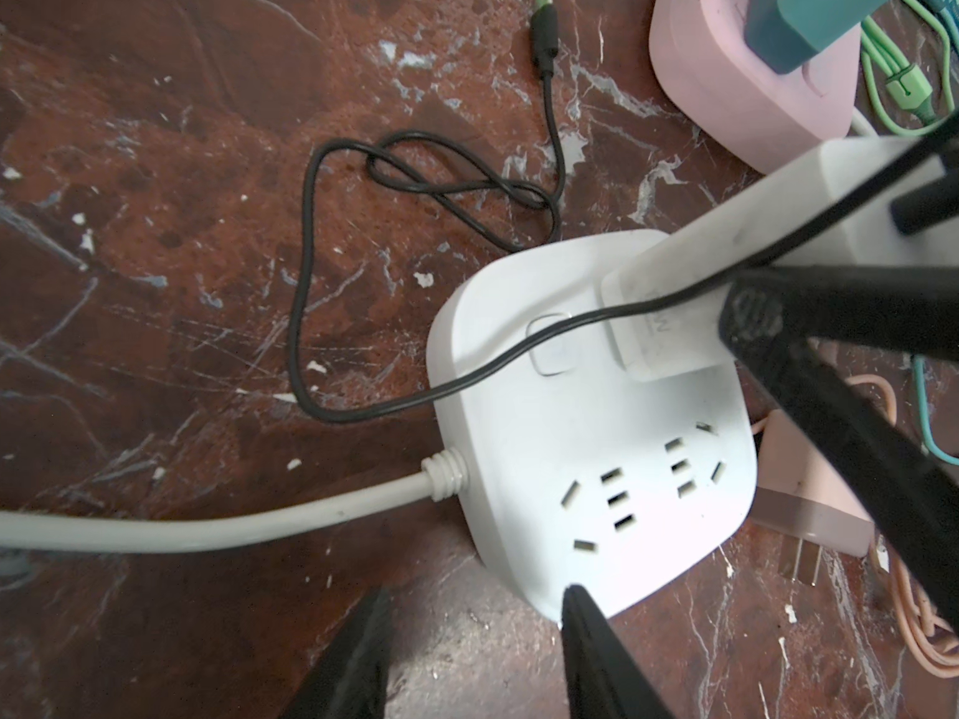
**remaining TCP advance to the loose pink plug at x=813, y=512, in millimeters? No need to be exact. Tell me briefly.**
Something like 54 mm.

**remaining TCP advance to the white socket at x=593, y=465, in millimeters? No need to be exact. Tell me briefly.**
Something like 31 mm.

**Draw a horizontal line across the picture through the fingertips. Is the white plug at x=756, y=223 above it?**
Yes.

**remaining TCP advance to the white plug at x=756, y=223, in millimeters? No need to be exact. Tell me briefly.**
Something like 26 mm.

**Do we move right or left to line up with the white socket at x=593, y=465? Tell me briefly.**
Right, judging by the image.

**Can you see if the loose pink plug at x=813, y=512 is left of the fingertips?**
no

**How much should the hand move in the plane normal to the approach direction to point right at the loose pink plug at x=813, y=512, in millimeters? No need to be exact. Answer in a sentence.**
The gripper should go 126 mm to the right and 25 mm down.

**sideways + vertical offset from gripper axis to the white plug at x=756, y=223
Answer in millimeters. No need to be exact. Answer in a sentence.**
The sideways and vertical offset from the gripper's axis to the white plug at x=756, y=223 is 57 mm to the right and 75 mm up.

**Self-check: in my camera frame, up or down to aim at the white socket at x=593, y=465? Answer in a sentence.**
Move up in the image.

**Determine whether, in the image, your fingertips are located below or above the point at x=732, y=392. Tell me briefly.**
In the image, the fingertips are below the point at x=732, y=392.

